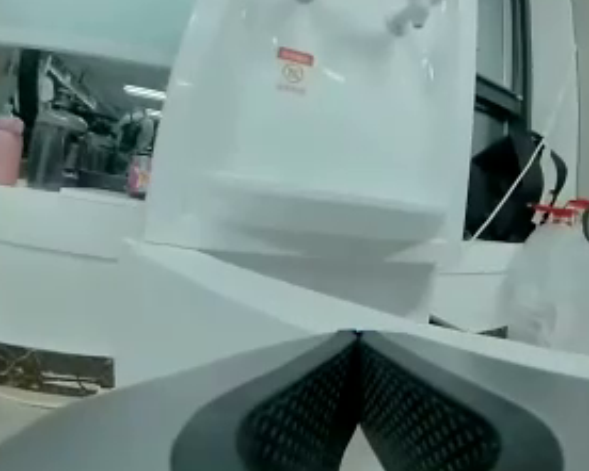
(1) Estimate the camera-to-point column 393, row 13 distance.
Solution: Roughly 280 millimeters from the viewpoint.
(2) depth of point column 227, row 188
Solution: About 230 millimeters.
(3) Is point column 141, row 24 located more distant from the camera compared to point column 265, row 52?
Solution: Yes
